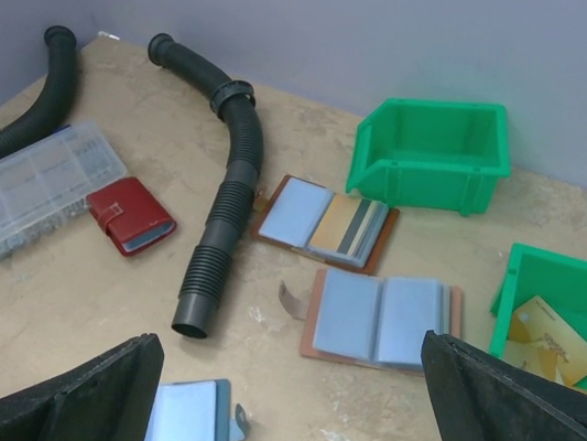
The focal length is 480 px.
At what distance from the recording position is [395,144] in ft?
2.148

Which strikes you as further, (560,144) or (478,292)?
(560,144)

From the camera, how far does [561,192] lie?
59.2cm

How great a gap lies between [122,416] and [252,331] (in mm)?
408

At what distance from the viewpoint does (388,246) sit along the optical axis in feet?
1.862

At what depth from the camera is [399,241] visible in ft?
1.867

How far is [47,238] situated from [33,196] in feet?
0.188

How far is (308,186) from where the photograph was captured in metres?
0.620

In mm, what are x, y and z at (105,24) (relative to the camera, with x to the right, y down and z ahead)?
(-363, -377, 935)

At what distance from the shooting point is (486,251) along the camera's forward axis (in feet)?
1.800

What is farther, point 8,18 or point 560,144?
point 8,18

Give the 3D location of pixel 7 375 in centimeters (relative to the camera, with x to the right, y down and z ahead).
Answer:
(-31.0, 16.8, 51.0)

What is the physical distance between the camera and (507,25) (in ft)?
1.703

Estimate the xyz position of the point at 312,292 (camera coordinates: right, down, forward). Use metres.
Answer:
(0.021, 0.080, 0.527)

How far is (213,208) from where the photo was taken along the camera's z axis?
581 mm

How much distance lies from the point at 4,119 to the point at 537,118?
81.8 centimetres

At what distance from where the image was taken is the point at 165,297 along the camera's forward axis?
0.553 m

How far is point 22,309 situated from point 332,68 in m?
0.514

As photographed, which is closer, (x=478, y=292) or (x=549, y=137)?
(x=478, y=292)

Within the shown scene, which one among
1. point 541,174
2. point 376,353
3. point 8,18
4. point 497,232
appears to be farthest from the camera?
point 8,18

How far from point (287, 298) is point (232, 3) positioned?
0.457m

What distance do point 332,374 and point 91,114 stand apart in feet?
1.905

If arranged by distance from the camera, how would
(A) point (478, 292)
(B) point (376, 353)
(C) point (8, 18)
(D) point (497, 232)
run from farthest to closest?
(C) point (8, 18)
(D) point (497, 232)
(A) point (478, 292)
(B) point (376, 353)
